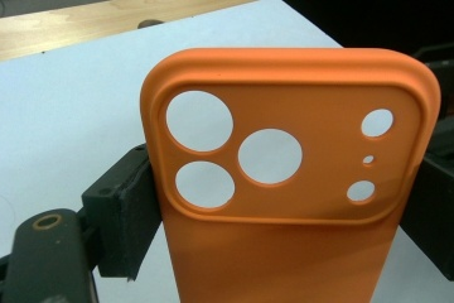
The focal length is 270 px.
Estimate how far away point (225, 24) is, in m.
0.414
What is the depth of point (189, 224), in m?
0.087
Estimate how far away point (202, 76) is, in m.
0.066
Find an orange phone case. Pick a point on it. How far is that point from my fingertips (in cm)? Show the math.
Where the fingertips would meet: pixel (270, 156), depth ≈ 11.2 cm
Orange phone case: pixel (291, 244), depth ≈ 8.9 cm
Ahead = object depth - fingertip depth = 8.9 - 11.2 = -2.3 cm
Right of the fingertips ≈ 0.5 cm
Down from the fingertips ≈ 2.8 cm
Total distance = sqrt(ahead^2 + right^2 + down^2) = sqrt((-2.3)^2 + 0.5^2 + 2.8^2) = 3.7 cm
